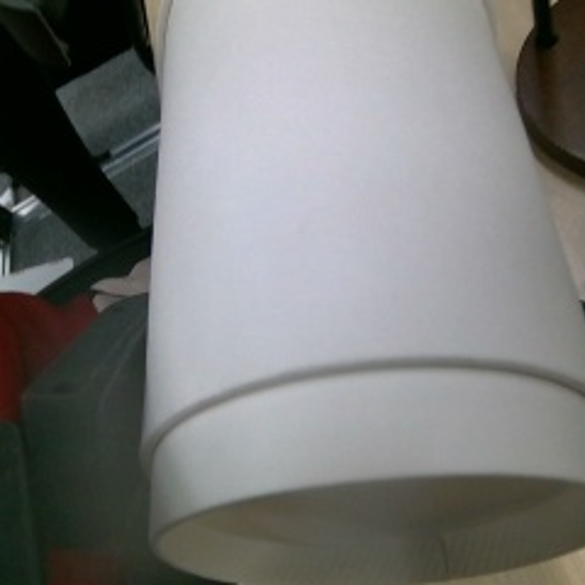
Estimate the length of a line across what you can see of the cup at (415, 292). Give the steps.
Physical size ~ 5.6 cm
Edges: (149, 292), (576, 292)
Size in pixels = 576 - 149 = 427 px
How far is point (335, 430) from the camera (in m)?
0.049
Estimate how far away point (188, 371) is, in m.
0.058
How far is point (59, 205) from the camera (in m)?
0.492
